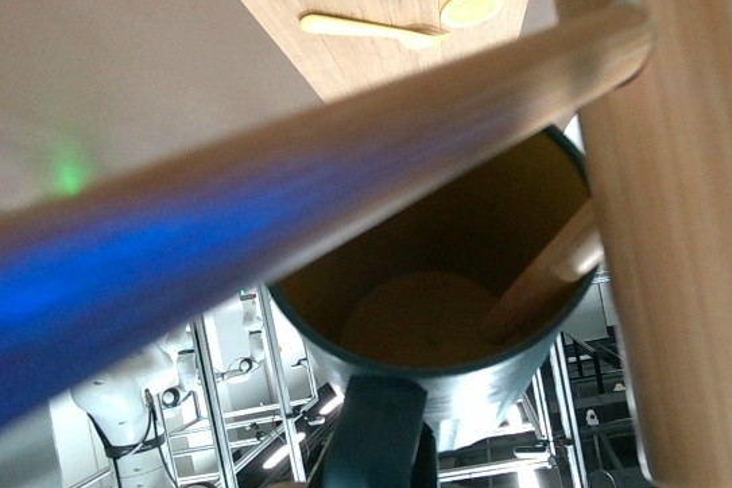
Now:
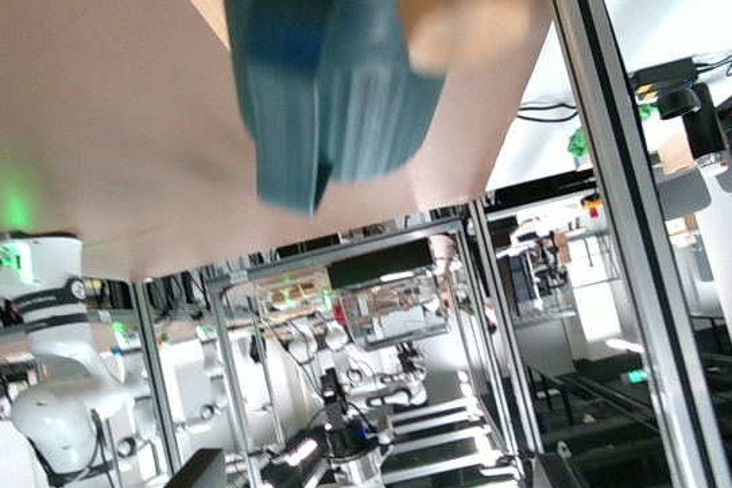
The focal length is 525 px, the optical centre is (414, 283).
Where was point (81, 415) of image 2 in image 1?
[135, 392]
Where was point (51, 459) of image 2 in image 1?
[109, 433]
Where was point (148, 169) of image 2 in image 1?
hidden
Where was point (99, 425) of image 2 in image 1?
[151, 401]
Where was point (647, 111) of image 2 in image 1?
hidden
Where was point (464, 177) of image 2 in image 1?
hidden
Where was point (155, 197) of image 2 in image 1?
hidden
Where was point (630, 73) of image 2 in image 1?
hidden
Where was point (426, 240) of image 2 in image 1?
hidden
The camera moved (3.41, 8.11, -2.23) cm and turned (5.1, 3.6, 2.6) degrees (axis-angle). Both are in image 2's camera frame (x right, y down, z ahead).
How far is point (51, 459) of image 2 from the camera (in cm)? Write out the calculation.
Same point in image 1: (109, 433)
Lens distortion: small
With the camera's turn undone = (109, 433) rotated by (-5.1, -3.6, -2.6) degrees = (61, 508)
Shift in y = 508 − 459 = 49 px
Pixels from centre = 508 − 283 = 225 px
Depth = (focal length × move down − pixels from centre × move ahead) / shift = (525 × 8.11 − 225 × (-2.23)) / 49 = (4257.75 − (-501.75)) / 49 = 4759.5 / 49 = 97.1 cm
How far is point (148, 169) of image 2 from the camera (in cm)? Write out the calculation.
Same point in image 1: hidden, so can't triangulate
Estimated depth ≈ 84.2 cm
